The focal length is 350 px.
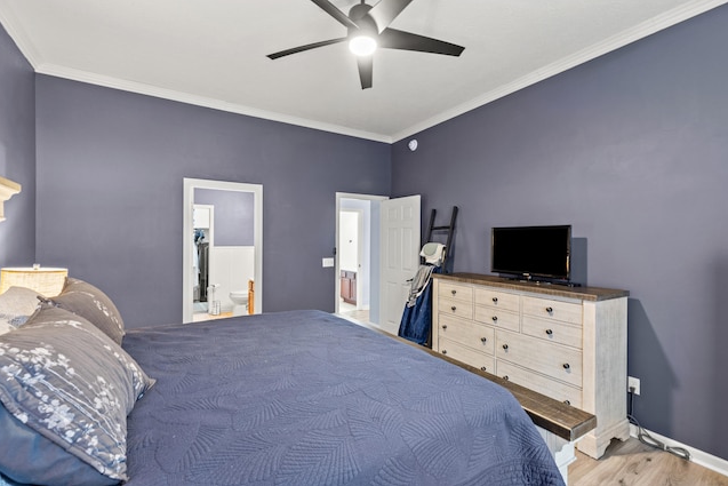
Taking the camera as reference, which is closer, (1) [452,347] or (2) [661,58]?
(2) [661,58]

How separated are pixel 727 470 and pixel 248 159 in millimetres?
4611

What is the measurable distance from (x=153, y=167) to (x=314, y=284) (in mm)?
2185

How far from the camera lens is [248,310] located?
5.29 m

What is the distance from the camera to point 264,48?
9.04 feet

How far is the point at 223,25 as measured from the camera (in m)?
2.46

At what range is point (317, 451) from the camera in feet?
3.01

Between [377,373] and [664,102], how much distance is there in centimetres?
264

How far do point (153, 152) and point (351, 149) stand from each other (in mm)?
2325

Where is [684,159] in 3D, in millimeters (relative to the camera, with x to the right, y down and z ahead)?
(2076, -542, 2262)

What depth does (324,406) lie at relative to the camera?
1.14 meters

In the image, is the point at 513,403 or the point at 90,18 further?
the point at 90,18

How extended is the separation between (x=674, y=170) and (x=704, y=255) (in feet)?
1.88

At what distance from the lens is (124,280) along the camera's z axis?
3.40 m

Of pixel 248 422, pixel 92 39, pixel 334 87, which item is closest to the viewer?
pixel 248 422

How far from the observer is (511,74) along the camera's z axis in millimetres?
3161

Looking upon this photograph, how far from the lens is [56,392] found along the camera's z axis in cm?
79

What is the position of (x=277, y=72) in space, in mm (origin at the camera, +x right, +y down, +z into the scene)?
(-785, -1539, 3155)

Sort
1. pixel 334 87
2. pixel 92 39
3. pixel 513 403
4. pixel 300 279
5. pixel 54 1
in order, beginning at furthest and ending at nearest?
pixel 300 279, pixel 334 87, pixel 92 39, pixel 54 1, pixel 513 403

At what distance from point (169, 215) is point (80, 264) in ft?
2.85

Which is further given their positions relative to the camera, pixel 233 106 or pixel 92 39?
pixel 233 106

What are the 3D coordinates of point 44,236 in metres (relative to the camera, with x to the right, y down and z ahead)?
(-2.83, -0.06, 3.09)

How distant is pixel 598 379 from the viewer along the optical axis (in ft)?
7.36
